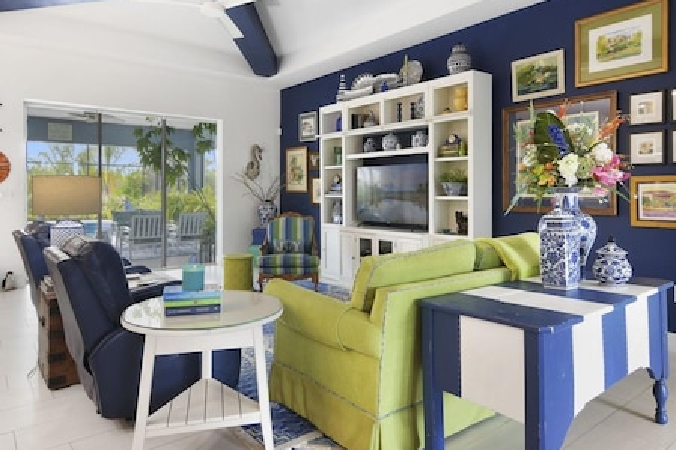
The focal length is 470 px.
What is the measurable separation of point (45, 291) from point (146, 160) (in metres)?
4.36

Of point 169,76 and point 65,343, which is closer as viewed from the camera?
point 65,343

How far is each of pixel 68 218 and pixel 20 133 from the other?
1355mm

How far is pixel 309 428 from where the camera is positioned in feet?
7.72

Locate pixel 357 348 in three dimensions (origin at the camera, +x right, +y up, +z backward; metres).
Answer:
(0.08, -0.51, -2.00)

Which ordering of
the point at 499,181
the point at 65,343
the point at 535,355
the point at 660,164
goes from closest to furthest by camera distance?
the point at 535,355
the point at 65,343
the point at 660,164
the point at 499,181

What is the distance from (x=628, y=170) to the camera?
3530mm

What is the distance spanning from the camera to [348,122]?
18.4ft

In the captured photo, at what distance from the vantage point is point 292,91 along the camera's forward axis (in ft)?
23.5

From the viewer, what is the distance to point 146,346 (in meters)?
1.95

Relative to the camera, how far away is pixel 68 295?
2.19 metres

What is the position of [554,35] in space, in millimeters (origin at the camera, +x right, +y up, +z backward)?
(1856, 1627, -3925)

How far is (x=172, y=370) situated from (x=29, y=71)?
4.87m

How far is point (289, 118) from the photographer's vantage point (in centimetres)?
724

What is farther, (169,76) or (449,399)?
(169,76)

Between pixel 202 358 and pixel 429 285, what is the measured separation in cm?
114

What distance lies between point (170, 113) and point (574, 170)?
562cm

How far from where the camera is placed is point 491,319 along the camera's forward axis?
5.58 feet

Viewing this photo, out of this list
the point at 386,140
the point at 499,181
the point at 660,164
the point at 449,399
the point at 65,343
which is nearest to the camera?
the point at 449,399

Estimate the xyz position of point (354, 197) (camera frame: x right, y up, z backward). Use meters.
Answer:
(0.20, 0.34, -5.79)

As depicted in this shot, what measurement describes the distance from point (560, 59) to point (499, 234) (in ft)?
5.39

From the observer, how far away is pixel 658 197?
3.40 meters

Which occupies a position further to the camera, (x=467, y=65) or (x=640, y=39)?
(x=467, y=65)
